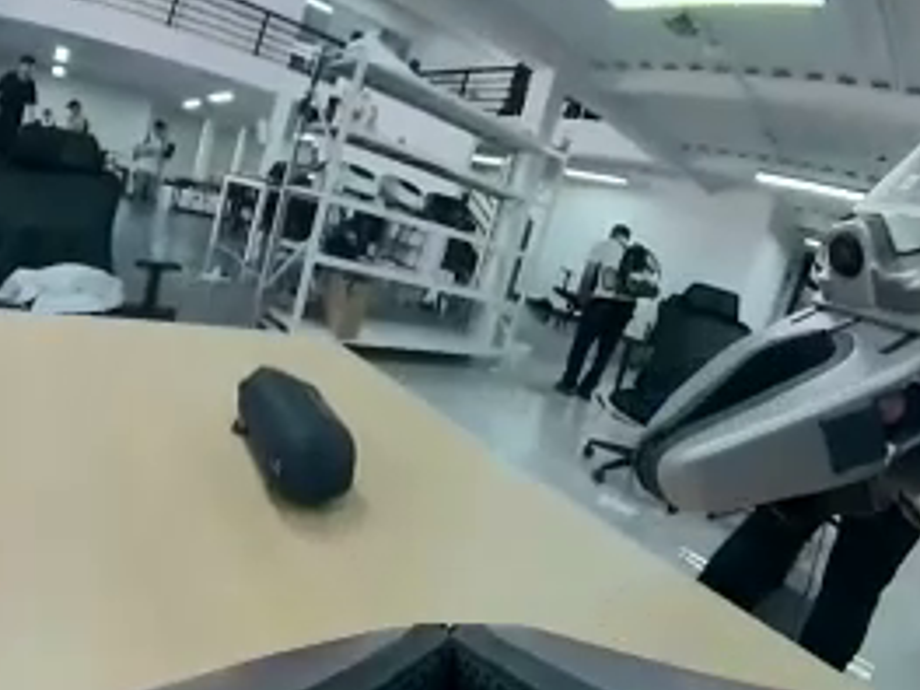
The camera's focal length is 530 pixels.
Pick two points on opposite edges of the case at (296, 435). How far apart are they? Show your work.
True size ≈ 6.8 cm
Endpoints: (253, 458), (337, 414)
Size in pixels = sqrt((337 - 253)^2 + (458 - 414)^2) = 95 px
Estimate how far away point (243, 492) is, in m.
0.358
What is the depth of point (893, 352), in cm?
14.4
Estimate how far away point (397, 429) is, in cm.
54.9
